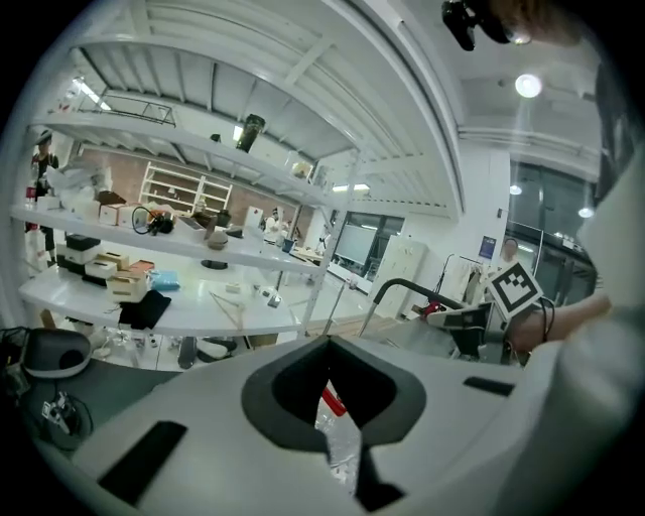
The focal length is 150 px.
**Question:** In this picture, how far from the camera is pixel [309, 332]? Tell me briefly.
**Answer:** 6 ft or so.

**Question:** Of pixel [282, 246] and pixel [406, 315], which is a longer way from the camera? Answer in a sentence.
**Answer:** That would be pixel [406, 315].

**Question:** Which is farther from the spot the photo was taken from, pixel [328, 260] or pixel [371, 249]? Answer in a sentence.
**Answer:** I think pixel [371, 249].

**Question:** Tell me if pixel [216, 314] is nearer to the camera than 5.7 ft. Return a boolean.
**Answer:** True

**Question:** Estimate, in the real 3D scene, the distance from pixel [309, 332] to pixel [427, 143]. Tell me briefly.
**Answer:** approx 9 ft

**Question:** What is the depth value of pixel [427, 143]? Tell me briefly.
**Answer:** 4 ft or so.

